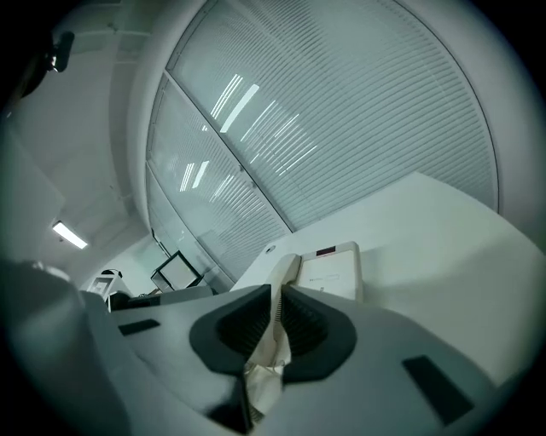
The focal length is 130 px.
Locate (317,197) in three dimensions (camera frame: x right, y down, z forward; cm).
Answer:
(19.1, -9.0, 54.3)

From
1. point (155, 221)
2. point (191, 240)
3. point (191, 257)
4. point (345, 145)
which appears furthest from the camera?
point (155, 221)

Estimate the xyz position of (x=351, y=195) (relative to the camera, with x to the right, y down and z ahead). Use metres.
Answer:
(0.313, -0.090, 0.470)

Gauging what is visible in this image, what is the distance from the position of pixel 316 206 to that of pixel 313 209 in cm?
2.1

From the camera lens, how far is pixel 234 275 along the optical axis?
1305 millimetres

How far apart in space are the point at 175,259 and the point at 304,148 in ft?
5.948

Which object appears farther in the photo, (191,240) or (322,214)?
(191,240)

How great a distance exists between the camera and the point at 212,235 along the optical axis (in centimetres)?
109.2

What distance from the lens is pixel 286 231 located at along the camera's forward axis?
673mm

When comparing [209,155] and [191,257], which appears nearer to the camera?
[209,155]

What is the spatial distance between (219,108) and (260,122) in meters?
0.275

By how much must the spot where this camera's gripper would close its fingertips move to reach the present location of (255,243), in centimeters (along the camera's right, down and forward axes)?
(-12.0, 12.2, 75.7)

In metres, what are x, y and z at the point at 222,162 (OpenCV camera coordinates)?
(-0.295, -0.317, 0.673)

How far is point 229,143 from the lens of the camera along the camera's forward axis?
0.602 meters

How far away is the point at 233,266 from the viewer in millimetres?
1192

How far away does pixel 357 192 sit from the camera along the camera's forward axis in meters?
0.454

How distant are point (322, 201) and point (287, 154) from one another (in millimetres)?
253

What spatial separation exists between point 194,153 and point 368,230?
101.4cm

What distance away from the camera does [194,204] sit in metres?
1.019

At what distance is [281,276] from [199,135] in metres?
0.896

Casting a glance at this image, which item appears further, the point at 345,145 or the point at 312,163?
the point at 312,163

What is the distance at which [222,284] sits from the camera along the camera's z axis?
1714mm

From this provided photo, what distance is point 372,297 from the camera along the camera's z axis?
15.5 cm

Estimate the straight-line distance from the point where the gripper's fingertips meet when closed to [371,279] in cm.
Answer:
20.1

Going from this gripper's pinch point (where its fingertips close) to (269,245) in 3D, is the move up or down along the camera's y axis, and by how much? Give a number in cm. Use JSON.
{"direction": "down", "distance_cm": 10.9}

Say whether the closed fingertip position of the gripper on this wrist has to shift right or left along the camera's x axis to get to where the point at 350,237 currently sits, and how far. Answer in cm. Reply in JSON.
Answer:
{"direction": "right", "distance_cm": 21.8}

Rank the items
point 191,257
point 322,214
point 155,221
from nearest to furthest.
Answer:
point 322,214, point 191,257, point 155,221
